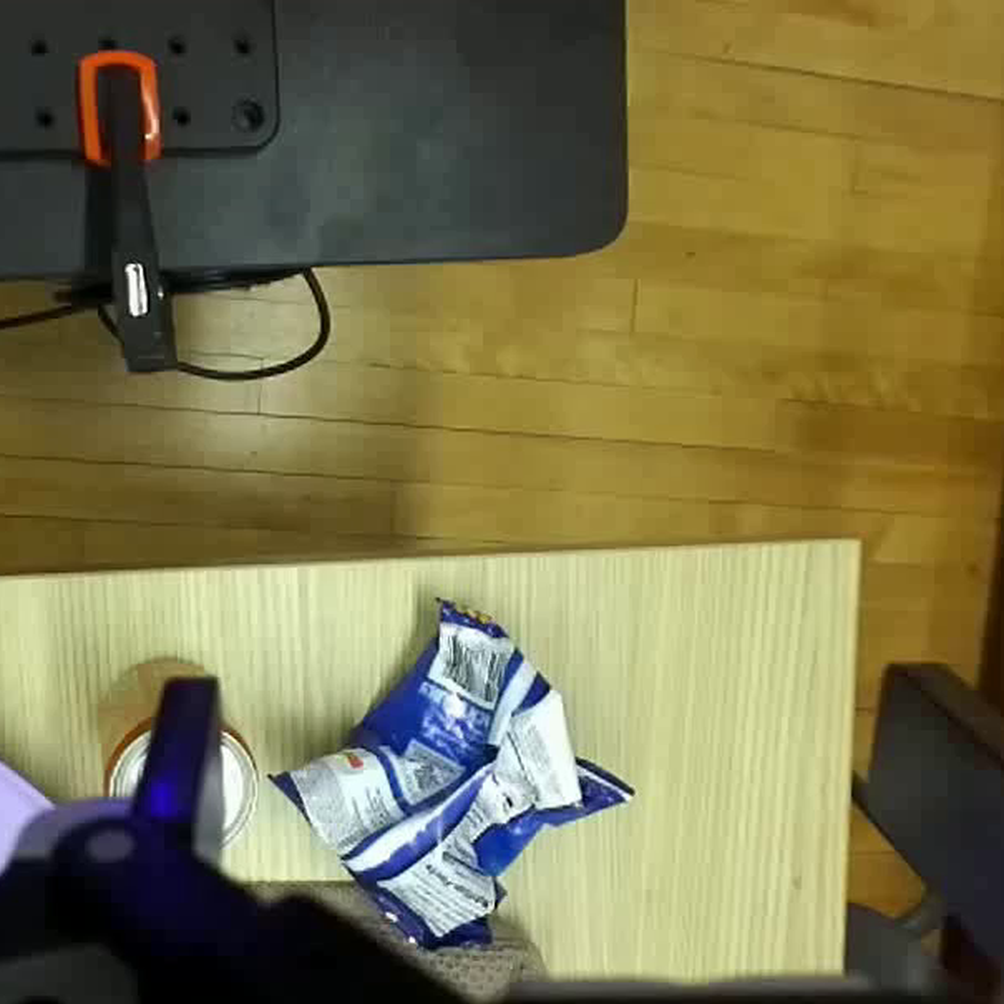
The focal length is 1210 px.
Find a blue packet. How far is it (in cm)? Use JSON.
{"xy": [468, 780], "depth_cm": 50.3}
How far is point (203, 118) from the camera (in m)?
0.46
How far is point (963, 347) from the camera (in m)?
1.41
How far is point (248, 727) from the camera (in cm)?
55.1
